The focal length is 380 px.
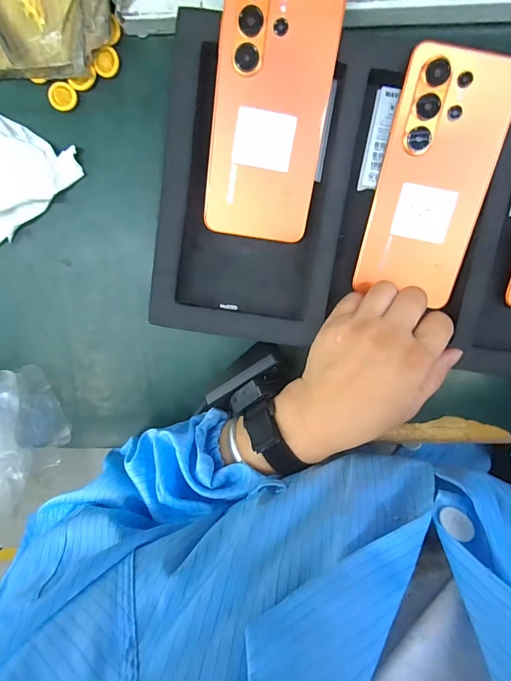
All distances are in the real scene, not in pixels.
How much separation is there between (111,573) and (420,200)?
0.309 m

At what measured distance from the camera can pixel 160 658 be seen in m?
0.163

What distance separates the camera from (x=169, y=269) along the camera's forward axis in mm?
288

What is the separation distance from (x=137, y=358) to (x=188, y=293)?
8.4 cm

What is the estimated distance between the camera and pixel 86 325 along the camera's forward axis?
325 millimetres

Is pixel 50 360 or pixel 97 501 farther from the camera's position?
pixel 50 360

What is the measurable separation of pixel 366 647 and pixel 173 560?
3.95 inches

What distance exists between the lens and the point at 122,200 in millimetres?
301

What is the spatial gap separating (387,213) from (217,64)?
15.7 cm

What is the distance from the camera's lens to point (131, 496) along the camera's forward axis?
0.925 ft

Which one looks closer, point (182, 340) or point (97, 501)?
point (97, 501)

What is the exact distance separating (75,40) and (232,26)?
121 millimetres

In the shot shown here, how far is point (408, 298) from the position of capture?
0.264 m

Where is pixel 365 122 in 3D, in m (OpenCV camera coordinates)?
(0.083, -0.165, 0.286)

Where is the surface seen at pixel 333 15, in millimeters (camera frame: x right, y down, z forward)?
(51, -210, 243)

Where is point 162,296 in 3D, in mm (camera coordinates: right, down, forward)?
(-72, -33, 290)

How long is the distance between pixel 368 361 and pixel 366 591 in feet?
0.425

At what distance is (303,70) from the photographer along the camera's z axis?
0.254 metres

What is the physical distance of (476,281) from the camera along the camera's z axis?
287 millimetres

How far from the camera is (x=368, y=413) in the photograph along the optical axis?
10.06 inches

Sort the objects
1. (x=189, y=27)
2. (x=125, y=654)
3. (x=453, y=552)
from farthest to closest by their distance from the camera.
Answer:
(x=189, y=27) → (x=453, y=552) → (x=125, y=654)

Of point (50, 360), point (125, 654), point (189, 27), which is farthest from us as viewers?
point (50, 360)

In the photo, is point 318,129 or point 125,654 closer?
point 125,654
